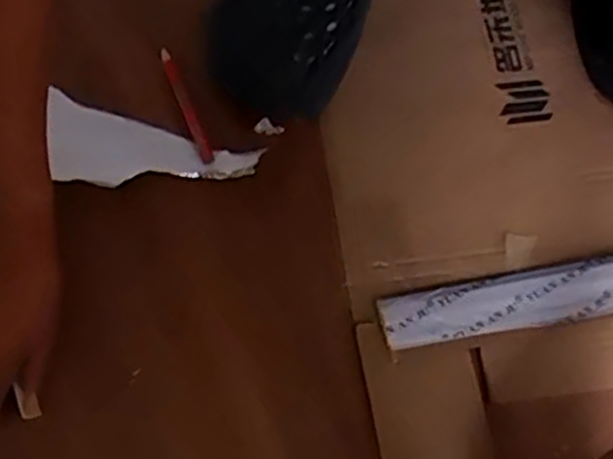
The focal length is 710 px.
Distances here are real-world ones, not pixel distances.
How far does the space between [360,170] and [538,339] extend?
187mm

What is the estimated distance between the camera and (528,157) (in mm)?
619

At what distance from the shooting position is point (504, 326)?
0.566 metres

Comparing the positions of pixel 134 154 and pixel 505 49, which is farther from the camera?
pixel 505 49

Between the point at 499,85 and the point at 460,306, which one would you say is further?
the point at 499,85

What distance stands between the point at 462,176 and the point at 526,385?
0.562 ft

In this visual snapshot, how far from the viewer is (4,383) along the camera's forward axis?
47.3 centimetres

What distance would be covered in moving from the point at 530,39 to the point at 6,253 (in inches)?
18.40

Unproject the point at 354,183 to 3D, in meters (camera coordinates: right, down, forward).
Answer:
(0.038, -0.038, 0.593)

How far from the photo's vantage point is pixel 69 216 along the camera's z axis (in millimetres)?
547

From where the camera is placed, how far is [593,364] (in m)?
0.575

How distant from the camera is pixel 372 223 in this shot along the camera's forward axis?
0.588 m

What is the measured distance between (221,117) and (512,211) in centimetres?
24.8

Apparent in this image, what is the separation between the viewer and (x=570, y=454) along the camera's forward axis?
0.561m

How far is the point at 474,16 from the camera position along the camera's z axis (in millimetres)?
643

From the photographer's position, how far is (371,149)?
60.3cm

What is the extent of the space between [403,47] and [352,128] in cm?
8.7

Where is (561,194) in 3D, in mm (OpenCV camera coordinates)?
(204, -29, 613)

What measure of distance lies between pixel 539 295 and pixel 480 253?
5.3 cm

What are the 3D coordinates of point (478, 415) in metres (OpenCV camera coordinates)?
(0.127, 0.140, 0.562)
